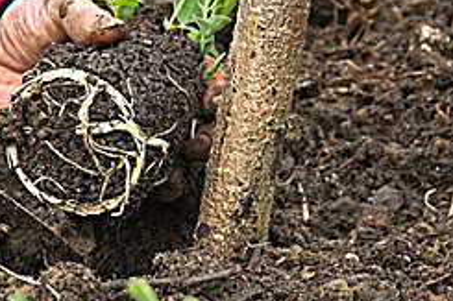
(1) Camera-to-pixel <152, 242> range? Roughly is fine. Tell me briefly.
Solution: Around 879 mm.
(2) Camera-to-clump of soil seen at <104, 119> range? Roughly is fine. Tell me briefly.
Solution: Around 786 mm.
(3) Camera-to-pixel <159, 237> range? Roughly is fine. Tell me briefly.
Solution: Around 882 mm.
